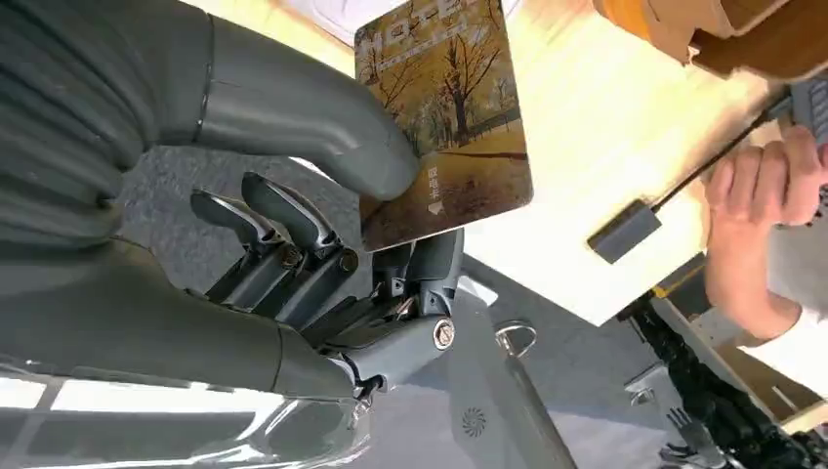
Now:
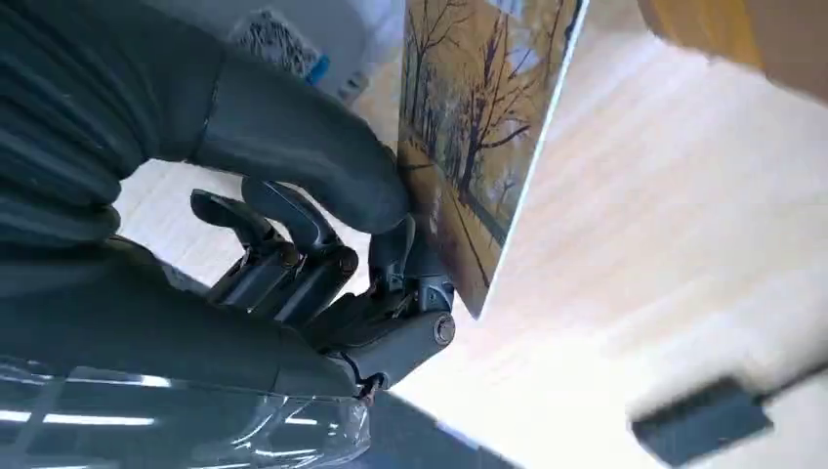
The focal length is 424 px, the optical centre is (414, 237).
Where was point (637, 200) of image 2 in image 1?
[590, 101]
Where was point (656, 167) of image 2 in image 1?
[599, 81]
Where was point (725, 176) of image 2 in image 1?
[633, 81]
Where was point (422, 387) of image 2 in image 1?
[471, 238]
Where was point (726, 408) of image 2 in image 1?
[638, 217]
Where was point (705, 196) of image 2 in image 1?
[623, 94]
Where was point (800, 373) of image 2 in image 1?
[672, 190]
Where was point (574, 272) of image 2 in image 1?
[558, 148]
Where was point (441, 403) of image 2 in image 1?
[481, 247]
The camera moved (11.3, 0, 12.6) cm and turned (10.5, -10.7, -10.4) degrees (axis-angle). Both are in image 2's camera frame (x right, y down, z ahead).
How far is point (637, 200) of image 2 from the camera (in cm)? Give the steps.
Same point in image 1: (590, 101)
Lens distortion: small
Corrected for the turn = (590, 101) rotated by (-10.5, 10.7, 10.4) degrees = (700, 216)
Shift in x = 700 − 637 = 63 px
Pixels from centre = 700 − 414 = 286 px
Depth = (focal length × move right − pixels from centre × move ahead) ÷ shift = (424 × 11.3 − 286 × 12.6) ÷ 63 = (4791.2 − 3603.6) ÷ 63 = 1187.6 ÷ 63 = 18.9 cm
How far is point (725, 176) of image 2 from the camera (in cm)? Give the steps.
Same point in image 1: (633, 81)
Lens distortion: small
Corrected for the turn = (633, 81) rotated by (-10.5, 10.7, 10.4) degrees = (753, 202)
Shift in x = 753 − 725 = 28 px
Pixels from centre = 753 − 414 = 339 px
Depth = (focal length × move right − pixels from centre × move ahead) ÷ shift = (424 × 11.3 − 339 × 12.6) ÷ 28 = (4791.2 − 4271.4) ÷ 28 = 519.8 ÷ 28 = 18.6 cm
